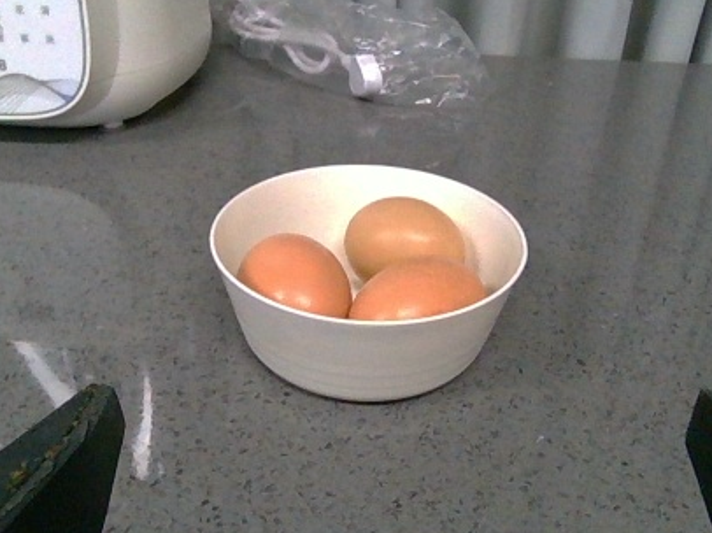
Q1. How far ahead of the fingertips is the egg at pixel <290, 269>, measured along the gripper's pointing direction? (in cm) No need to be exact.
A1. 14 cm

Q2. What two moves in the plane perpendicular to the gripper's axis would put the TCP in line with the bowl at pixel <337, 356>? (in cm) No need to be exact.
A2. Left by 1 cm, down by 8 cm

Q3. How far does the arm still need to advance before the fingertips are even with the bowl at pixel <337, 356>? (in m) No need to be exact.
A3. 0.11 m

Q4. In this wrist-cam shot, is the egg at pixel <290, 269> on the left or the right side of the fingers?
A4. Left

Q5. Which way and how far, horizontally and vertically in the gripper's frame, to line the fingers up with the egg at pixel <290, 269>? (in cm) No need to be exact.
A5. Left by 3 cm, down by 6 cm

